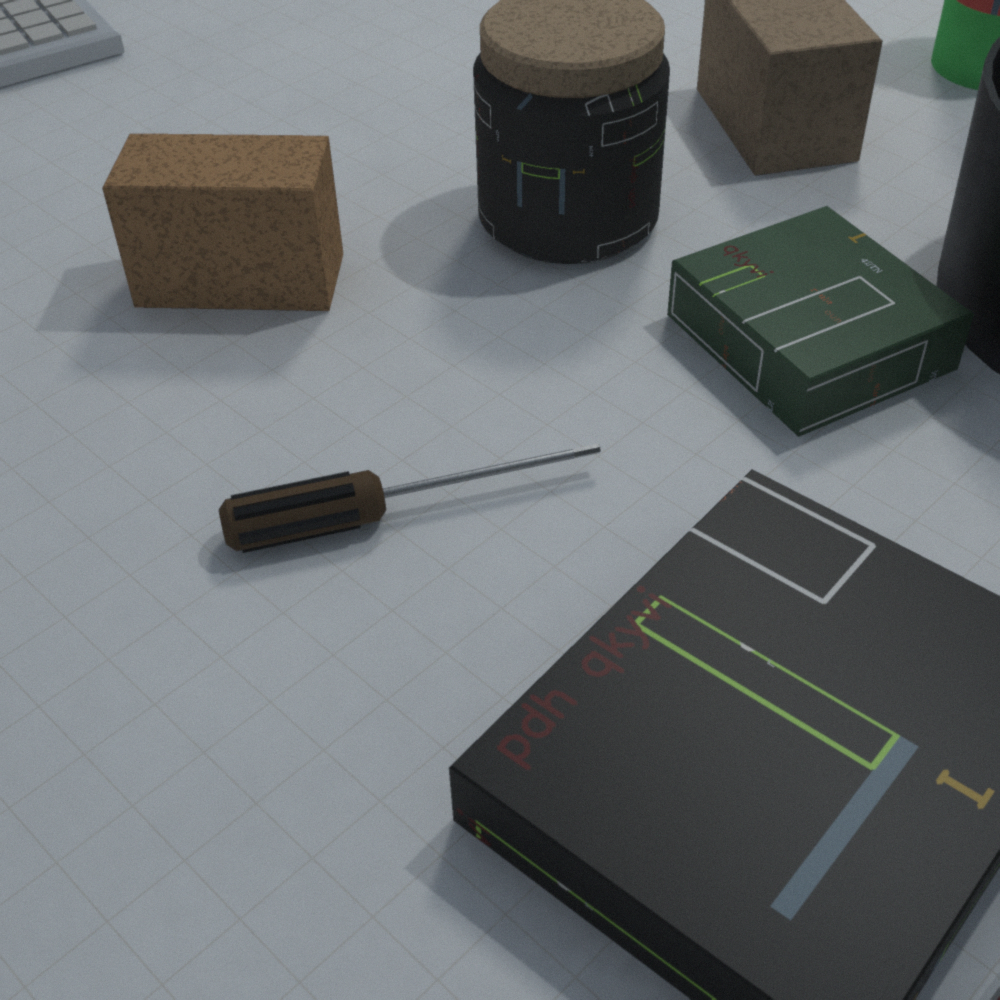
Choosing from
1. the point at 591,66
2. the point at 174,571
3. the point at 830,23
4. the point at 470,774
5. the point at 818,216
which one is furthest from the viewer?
the point at 830,23

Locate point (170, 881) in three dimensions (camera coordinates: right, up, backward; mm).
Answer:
(-93, -108, -370)

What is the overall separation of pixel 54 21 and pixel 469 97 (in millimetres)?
241

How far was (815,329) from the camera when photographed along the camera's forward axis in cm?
49.4

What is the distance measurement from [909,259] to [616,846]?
1.110 feet

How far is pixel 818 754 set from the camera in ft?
1.183

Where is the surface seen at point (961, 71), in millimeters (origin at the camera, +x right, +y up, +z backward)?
(239, 222, -678)

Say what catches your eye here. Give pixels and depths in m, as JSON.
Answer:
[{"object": "box", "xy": [226, 221], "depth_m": 0.526}]

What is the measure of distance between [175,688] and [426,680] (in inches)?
3.15

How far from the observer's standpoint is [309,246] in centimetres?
53.2

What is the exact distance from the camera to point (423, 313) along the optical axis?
55.4cm

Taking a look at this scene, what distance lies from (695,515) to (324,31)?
0.421m

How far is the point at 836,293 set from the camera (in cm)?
51.0

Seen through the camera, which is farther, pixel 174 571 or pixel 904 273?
pixel 904 273

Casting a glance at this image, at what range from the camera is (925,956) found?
319 millimetres

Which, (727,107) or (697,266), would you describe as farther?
(727,107)

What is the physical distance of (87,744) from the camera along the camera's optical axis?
40.3 cm

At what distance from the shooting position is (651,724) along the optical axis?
0.369m
